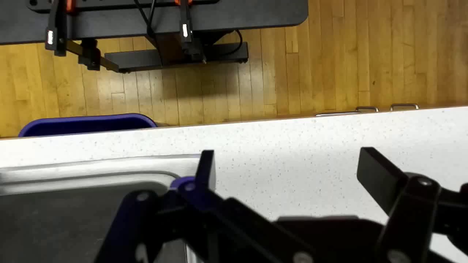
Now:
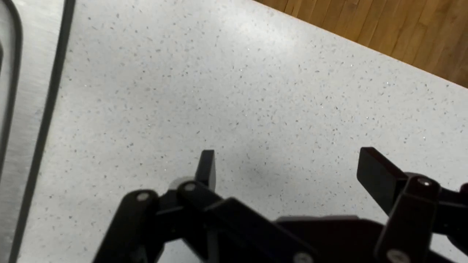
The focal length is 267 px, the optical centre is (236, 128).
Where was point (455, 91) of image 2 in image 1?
[450, 112]
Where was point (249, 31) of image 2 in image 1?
[306, 136]
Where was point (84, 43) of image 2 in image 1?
[221, 182]
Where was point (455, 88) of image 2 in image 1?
[449, 110]
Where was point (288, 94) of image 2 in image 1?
[343, 160]
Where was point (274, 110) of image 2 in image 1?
[339, 173]
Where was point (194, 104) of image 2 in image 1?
[291, 189]
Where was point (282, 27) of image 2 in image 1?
[324, 125]
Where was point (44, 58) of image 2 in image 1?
hidden
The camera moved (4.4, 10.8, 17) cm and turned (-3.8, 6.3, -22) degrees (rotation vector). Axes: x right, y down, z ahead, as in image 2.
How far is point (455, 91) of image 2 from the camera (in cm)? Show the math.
Match in image 1: (450, 112)
Lens distortion: small
Corrected for the turn = (450, 112) rotated by (3.8, -6.3, 22) degrees = (400, 166)
Shift in y = 166 - 91 = 75 px
Pixels from centre = 166 - 128 = 38 px
Depth = (focal length × move down - pixels from centre × move ahead) / shift = (267 × 10.8 - 38 × 17) / 75 = (2883.6 - 646) / 75 = 2237.6 / 75 = 29.8 cm
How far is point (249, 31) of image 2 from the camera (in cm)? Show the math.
Match in image 1: (306, 136)
Lens distortion: small
Corrected for the turn = (306, 136) rotated by (3.8, -6.3, 22) degrees = (271, 138)
Shift in y = 138 - 31 = 107 px
Pixels from centre = 138 - 128 = 10 px
Depth = (focal length × move down - pixels from centre × move ahead) / shift = (267 × 10.8 - 10 × 17) / 107 = (2883.6 - 170) / 107 = 2713.6 / 107 = 25.4 cm
